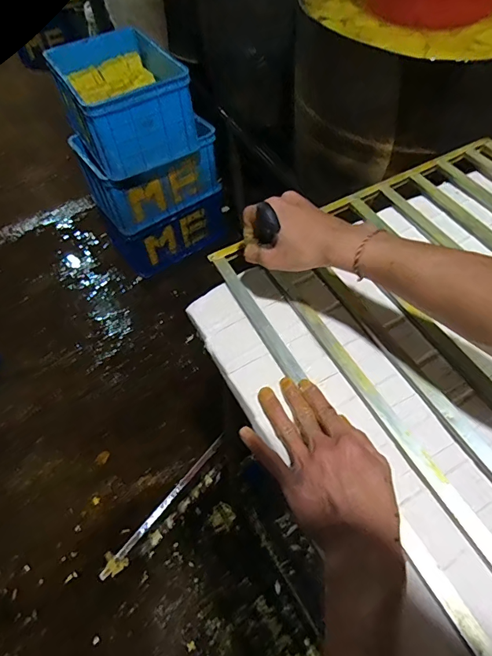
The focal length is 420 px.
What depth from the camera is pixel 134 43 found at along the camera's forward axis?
60.93 inches

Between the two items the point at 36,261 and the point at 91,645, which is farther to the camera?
the point at 36,261

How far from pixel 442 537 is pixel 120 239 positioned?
5.395 feet

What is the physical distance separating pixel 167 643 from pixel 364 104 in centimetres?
142.1

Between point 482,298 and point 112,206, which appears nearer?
point 482,298

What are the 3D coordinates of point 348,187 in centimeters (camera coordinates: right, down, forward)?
(26.1, -35.9, 106.8)

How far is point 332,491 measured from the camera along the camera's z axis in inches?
13.01

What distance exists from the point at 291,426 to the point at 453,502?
0.15 meters

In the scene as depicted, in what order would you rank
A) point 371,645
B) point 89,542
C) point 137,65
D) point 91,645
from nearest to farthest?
point 371,645, point 91,645, point 89,542, point 137,65

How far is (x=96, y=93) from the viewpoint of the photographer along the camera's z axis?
153.5 centimetres

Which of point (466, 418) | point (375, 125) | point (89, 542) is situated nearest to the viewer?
point (466, 418)

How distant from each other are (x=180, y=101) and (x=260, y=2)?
0.35 meters

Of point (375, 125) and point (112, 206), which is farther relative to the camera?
point (112, 206)

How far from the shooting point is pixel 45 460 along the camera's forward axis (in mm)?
1345

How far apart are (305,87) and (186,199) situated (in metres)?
0.82

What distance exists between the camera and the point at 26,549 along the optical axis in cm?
122.4

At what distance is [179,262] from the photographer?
6.166 feet

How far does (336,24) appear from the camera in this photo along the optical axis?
86.6 cm

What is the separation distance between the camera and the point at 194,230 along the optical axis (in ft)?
6.10

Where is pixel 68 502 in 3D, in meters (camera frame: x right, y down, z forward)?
(-0.558, 0.547, 1.311)

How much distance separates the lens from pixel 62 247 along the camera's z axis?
1996mm

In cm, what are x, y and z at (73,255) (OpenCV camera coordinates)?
(-80.6, -33.7, 195.6)

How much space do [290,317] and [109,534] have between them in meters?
1.15
